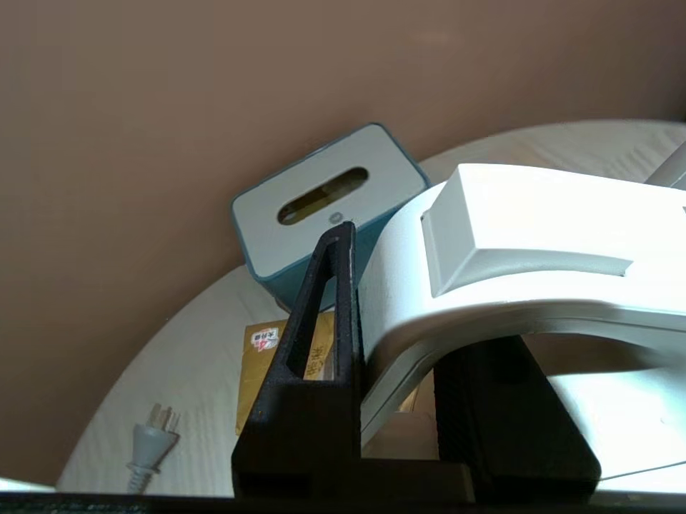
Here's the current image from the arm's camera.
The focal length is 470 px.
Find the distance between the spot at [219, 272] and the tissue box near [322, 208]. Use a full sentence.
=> The straight-line distance between the spot at [219, 272] and the tissue box near [322, 208] is 165mm.
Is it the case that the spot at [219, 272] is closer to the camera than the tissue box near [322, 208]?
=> no
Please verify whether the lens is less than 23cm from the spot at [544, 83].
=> no
